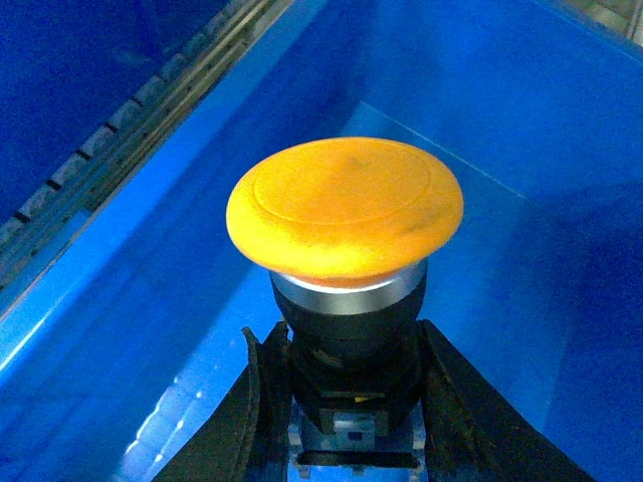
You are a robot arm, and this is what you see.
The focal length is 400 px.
What's the depth to the orange-yellow cap at (344, 210)?
Answer: roughly 0.065 m
